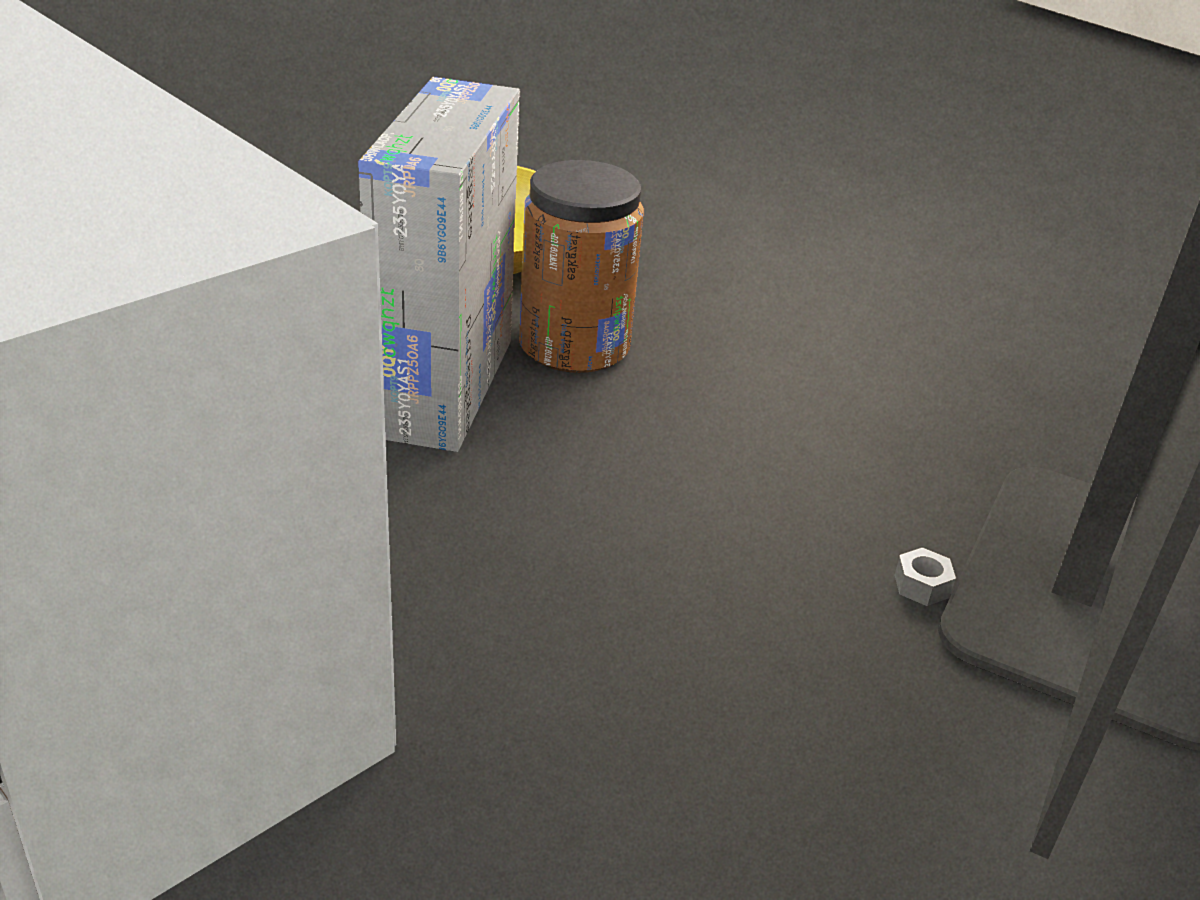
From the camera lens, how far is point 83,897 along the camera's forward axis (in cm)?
54.9

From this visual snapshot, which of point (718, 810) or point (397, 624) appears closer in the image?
point (718, 810)

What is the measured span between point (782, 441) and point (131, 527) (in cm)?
54.9

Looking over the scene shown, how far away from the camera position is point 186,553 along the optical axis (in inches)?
19.54

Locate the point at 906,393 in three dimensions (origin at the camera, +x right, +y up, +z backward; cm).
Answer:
(24.2, 4.5, -98.8)

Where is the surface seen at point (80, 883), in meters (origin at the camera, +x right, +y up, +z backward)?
(-0.226, -0.188, -0.543)

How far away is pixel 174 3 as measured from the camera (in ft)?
5.392

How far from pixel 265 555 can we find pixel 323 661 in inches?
3.20

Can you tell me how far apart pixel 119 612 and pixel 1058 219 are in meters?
1.074

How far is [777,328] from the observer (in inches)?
41.64

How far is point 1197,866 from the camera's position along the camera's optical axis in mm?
639

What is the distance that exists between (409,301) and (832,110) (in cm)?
84.5

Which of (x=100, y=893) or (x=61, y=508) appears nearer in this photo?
(x=61, y=508)

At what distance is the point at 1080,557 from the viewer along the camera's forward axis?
76.7 centimetres

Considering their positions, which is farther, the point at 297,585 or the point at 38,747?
the point at 297,585

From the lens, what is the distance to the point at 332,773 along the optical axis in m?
0.633

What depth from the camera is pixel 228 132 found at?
1.806 ft
